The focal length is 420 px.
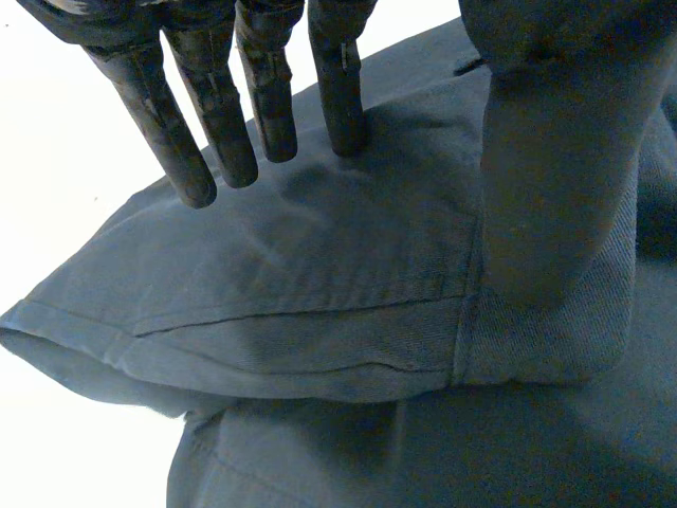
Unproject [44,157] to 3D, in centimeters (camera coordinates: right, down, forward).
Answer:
(-40.1, -13.7, 56.0)

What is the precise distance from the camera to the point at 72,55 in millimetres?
550

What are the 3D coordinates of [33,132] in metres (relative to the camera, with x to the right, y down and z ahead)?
(-0.408, -0.166, 0.548)

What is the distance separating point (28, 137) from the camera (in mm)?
547

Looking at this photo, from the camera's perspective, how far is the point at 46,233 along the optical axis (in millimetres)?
580

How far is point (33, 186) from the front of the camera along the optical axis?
22.10 inches

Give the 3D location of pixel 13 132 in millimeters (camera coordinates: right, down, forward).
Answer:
(-427, -163, 538)

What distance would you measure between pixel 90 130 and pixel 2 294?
0.848 ft

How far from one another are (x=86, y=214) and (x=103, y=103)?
159 mm

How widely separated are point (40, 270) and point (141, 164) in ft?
0.676

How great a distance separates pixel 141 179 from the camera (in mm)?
621

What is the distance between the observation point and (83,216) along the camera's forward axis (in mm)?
597

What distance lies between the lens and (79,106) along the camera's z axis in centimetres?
56.6

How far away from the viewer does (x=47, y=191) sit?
1.868 ft

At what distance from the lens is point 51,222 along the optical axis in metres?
0.580
